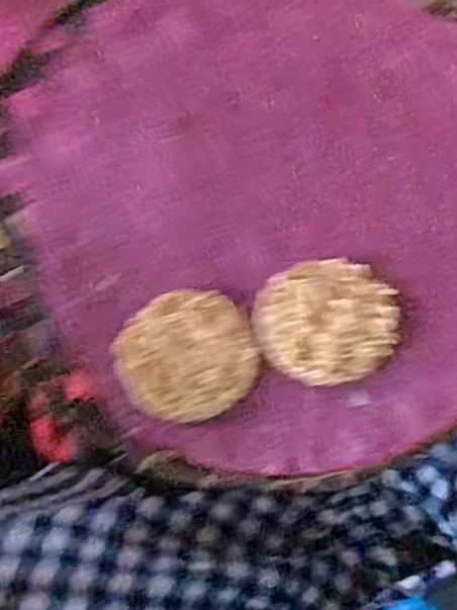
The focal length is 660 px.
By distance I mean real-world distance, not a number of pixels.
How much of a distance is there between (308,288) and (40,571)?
0.224 m

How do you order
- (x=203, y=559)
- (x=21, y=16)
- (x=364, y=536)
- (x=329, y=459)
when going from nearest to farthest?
1. (x=329, y=459)
2. (x=203, y=559)
3. (x=364, y=536)
4. (x=21, y=16)

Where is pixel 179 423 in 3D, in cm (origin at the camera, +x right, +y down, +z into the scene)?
(-2.7, 6.7, 37.6)

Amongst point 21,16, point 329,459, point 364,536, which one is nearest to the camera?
point 329,459

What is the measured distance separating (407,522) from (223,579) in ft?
0.474

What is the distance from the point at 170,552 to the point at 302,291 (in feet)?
0.587

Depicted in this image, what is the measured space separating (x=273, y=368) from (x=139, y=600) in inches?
6.10

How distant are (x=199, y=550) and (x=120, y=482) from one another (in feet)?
0.261

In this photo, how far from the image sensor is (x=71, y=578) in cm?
38.5

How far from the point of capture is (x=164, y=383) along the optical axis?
381 mm

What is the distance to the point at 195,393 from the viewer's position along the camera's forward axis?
38.1 cm

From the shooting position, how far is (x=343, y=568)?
0.445m

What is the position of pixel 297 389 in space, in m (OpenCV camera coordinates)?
(0.040, 0.049, 0.382)

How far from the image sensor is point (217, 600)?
402 mm

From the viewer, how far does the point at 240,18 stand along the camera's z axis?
0.483 meters

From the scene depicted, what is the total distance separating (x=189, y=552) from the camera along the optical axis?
41.3 cm

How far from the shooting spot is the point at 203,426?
37.7cm

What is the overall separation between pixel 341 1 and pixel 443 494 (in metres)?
0.358

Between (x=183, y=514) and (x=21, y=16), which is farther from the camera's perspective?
(x=21, y=16)

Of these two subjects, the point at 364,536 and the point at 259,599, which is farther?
the point at 364,536

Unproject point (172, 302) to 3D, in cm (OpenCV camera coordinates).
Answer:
(-3.3, -0.1, 39.7)

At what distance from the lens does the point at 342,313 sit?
1.264ft

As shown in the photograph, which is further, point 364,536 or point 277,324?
point 364,536
